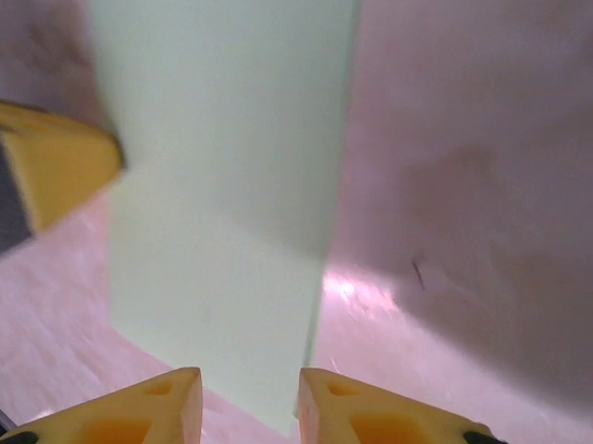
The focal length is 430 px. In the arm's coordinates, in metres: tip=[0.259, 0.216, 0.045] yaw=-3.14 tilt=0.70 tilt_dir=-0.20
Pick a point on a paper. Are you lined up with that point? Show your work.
Paper: at (226, 160)
Where the gripper would land if lowered straight down: (331, 322)
Offset right in the image ≈ -0.038 m
Offset up in the image ≈ 0.042 m
Image right, in the arm's axes = (cos(yaw), sin(yaw)) = (cos(-3.14), sin(-3.14)) = (-1.000, -0.002)
Image up, in the arm's axes = (-sin(yaw), cos(yaw)) = (0.002, -1.000)
Move = offset right × image right + offset up × image up = -0.038 × (-1.000, -0.002) + 0.042 × (0.002, -1.000) = (0.038, -0.042) m
Target = tip + move = (0.259, 0.216) + (0.038, -0.042) = (0.297, 0.174) m
Length of the move = √(0.038² + (-0.042)²) = 0.057 m
Lined up (within 0.02 m)? 0.057 ≥ 0.02, so no
